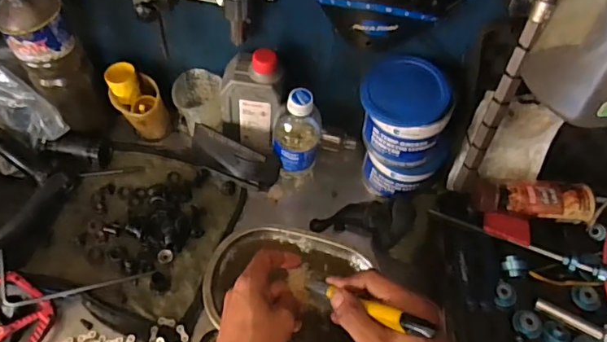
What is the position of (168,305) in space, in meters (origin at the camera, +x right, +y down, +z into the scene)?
(-0.165, 0.163, 0.616)

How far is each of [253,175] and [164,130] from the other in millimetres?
163

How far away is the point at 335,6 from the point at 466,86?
0.194m

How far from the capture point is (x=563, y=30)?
278 millimetres

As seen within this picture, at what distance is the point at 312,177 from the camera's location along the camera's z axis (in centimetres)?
73.0

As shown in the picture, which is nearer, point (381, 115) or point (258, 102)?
point (381, 115)

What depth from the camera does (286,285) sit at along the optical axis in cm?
54.1

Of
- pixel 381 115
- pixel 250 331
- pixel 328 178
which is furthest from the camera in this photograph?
pixel 328 178

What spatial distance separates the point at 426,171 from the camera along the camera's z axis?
65.4cm

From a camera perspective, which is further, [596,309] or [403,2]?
[596,309]

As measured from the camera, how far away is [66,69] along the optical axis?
621mm

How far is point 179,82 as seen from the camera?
697mm

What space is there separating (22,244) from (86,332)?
0.469 ft

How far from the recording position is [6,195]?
702 millimetres

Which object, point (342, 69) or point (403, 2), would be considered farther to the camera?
point (342, 69)

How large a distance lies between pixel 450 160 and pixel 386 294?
25.8 centimetres

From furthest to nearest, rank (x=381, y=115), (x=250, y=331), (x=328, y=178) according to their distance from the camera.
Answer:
(x=328, y=178), (x=381, y=115), (x=250, y=331)

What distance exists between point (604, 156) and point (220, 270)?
0.521 metres

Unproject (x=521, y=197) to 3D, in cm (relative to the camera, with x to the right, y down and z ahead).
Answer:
(27.0, 3.2, 62.4)

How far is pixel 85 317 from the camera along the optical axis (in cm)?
60.1

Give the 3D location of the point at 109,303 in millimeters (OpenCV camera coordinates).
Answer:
(-232, 157, 605)

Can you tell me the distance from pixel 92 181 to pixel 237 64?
26.6 centimetres

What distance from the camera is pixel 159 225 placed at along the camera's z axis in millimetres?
663
